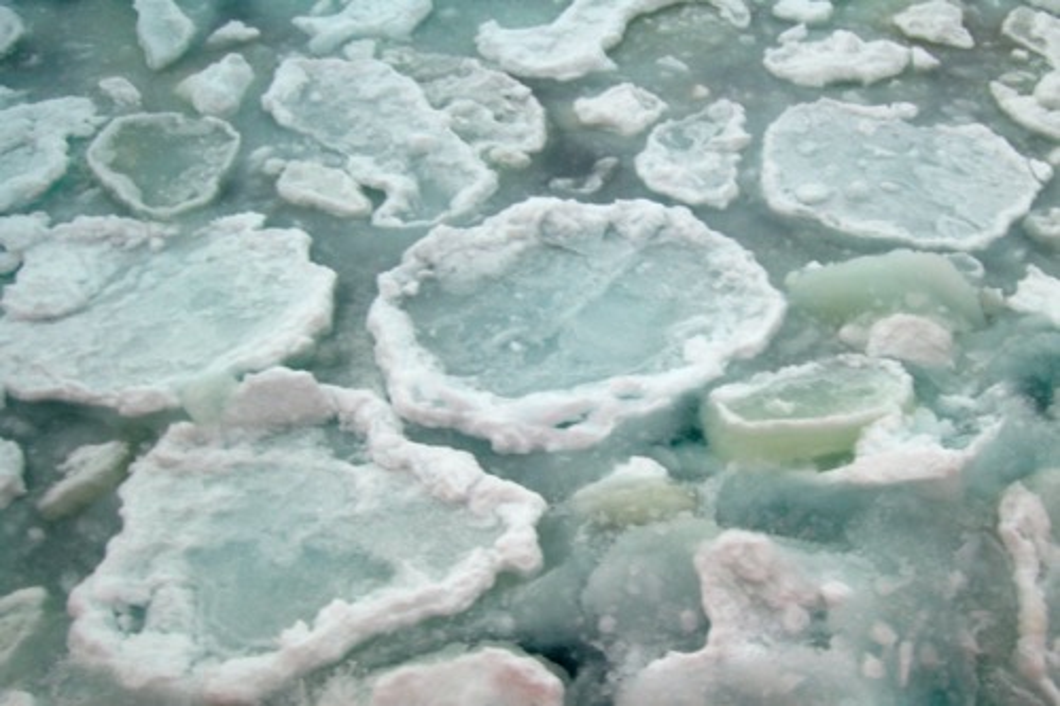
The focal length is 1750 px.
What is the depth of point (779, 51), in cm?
600.2
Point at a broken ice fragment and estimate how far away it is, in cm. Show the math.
Location: (289, 543)
Edge pixels: (73, 611), (531, 492)
Apparent span = sqrt((531 - 73)^2 + (611 - 492)^2) = 473 px
Physical span: about 114.0 cm
Distance = focal length * physical span / apparent span = 1750 * 114.0 / 473 = 421.8 cm
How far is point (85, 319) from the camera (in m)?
4.888
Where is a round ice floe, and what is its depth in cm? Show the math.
Location: (564, 319)
Edge pixels: (378, 348), (772, 289)
Apparent span = sqrt((772 - 378)^2 + (348 - 289)^2) = 398 px
Physical span: about 110.1 cm
Distance = focal length * physical span / apparent span = 1750 * 110.1 / 398 = 484.1 cm
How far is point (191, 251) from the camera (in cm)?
514.0
